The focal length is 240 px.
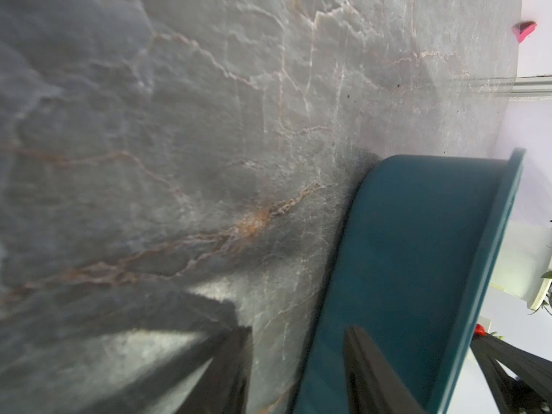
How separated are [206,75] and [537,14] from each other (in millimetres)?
651

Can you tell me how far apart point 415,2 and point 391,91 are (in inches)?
1.93

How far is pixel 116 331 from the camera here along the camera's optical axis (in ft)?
0.233

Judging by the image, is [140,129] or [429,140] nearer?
[140,129]

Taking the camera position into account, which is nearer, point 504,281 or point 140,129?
point 140,129

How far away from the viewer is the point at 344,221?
0.140 metres

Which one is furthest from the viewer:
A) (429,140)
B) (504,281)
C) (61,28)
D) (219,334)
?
(504,281)

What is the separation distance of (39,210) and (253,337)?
0.085 metres

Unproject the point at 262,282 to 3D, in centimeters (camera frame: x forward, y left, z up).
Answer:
(10.5, 0.5, -3.0)

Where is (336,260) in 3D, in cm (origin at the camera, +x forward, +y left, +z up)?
(14.1, -3.5, -2.9)

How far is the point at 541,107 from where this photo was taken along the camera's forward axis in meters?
0.549

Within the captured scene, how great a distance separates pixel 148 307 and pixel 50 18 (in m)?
0.066

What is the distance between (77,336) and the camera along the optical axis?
2.57 inches

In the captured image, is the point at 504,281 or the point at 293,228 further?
the point at 504,281

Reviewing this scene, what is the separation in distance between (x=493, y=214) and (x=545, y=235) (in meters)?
0.537

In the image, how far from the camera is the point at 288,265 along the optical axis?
114mm

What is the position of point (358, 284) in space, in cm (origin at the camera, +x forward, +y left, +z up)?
(12.5, -4.3, -3.7)

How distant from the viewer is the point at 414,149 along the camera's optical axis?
187 mm

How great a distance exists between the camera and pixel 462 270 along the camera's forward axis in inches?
3.64

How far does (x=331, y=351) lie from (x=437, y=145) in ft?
0.666

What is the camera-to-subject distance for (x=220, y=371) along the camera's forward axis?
75 mm

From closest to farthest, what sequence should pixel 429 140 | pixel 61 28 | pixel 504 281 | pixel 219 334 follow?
pixel 61 28 < pixel 219 334 < pixel 429 140 < pixel 504 281

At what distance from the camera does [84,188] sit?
58 mm
